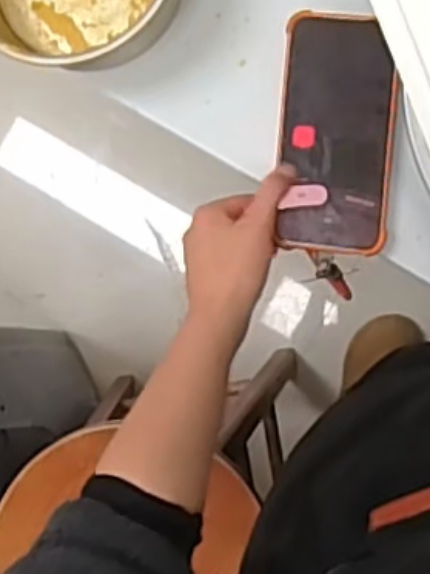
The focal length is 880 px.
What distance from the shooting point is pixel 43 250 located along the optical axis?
4.956ft

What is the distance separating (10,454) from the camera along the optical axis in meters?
1.015

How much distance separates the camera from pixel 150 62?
0.636 m

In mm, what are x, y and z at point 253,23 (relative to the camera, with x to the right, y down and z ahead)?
(28, -191, 627)

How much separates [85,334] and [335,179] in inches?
38.70

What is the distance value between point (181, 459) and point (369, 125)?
26.5 centimetres

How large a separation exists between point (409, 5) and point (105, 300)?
3.633ft

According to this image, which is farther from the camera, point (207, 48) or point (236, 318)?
point (207, 48)

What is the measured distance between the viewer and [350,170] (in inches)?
23.80

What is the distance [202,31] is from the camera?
2.076 ft

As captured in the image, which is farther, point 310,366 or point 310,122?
point 310,366

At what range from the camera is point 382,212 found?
0.608 meters

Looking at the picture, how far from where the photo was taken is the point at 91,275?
5.026 feet

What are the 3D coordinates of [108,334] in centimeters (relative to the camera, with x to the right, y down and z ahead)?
(-18.2, 7.9, 154.2)

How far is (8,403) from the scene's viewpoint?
1079mm

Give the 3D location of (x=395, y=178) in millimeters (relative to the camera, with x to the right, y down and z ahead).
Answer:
(127, -76, 610)

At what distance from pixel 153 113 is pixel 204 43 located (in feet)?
0.205

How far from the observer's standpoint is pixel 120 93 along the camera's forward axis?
0.639 meters

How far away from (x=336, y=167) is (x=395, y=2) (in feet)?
0.470

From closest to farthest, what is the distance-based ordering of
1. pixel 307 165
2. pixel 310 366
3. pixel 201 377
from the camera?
pixel 201 377, pixel 307 165, pixel 310 366

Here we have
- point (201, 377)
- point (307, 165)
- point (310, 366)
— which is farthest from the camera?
point (310, 366)

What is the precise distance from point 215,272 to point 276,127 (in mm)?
119
